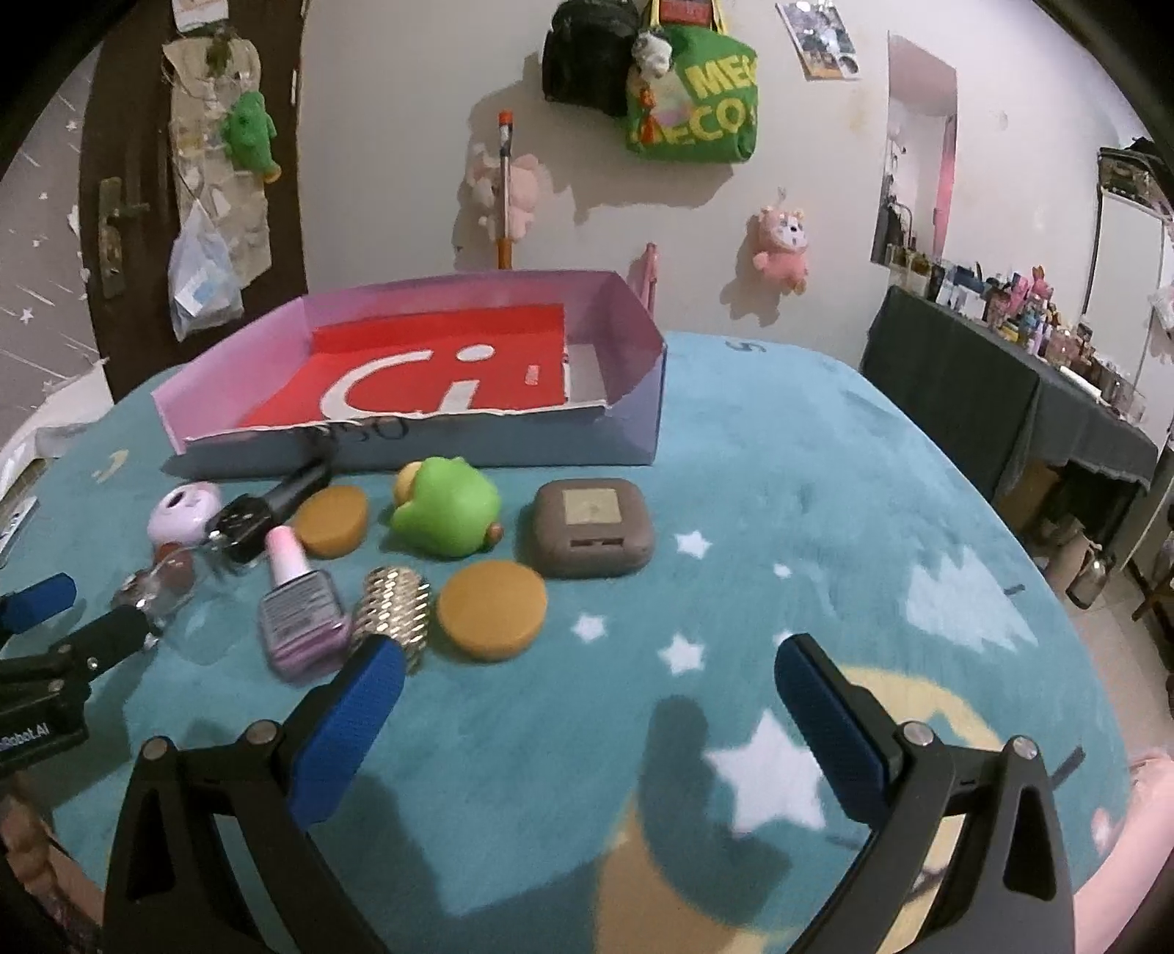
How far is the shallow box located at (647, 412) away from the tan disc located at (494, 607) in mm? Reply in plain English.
Estimated: 123mm.
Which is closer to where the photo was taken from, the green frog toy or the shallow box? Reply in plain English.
The green frog toy is closer.
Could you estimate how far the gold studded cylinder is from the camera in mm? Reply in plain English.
About 131mm from the camera.
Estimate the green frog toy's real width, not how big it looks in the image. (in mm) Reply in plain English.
Something like 37mm.
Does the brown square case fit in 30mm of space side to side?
No
